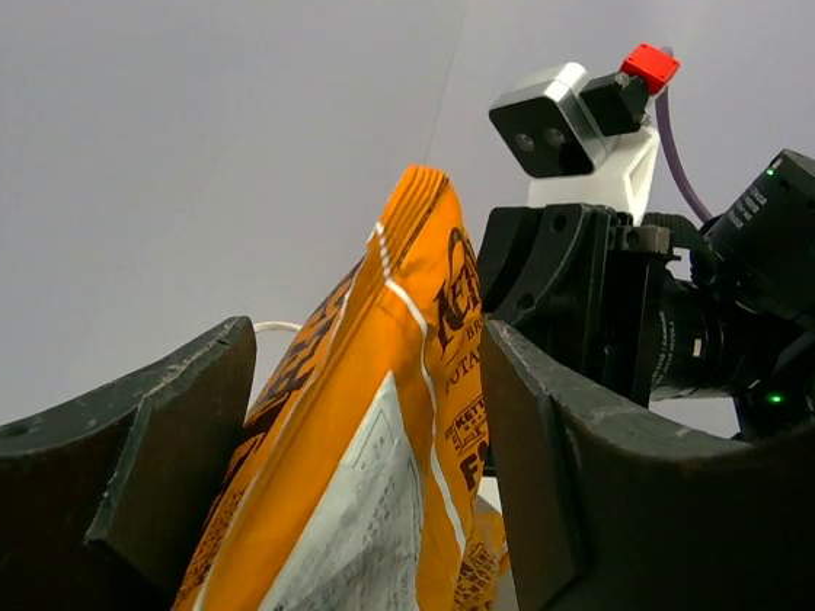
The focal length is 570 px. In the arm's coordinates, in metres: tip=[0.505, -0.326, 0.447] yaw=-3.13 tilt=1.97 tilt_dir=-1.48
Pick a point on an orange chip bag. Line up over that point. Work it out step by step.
Orange chip bag: pixel (342, 509)
Spot straight below the gripper: (364, 331)
Offset right in the image ≈ -0.002 m
Offset up in the image ≈ -0.055 m
Image right, in the arm's axes = (cos(yaw), sin(yaw)) = (cos(-3.13), sin(-3.13)) = (-1.000, -0.012)
Image up, in the arm's axes = (-sin(yaw), cos(yaw)) = (0.012, -1.000)
Move = offset right * image right + offset up * image up = -0.002 * (-1.000, -0.012) + (-0.055) * (0.012, -1.000) = (0.001, 0.055) m
Goal = tip + move = (0.505, -0.326) + (0.001, 0.055) = (0.506, -0.271) m
Distance to move = sqrt(0.001^2 + 0.055^2) = 0.055 m
Lined up before moving (within 0.02 m)? 0.055 >= 0.02, so no
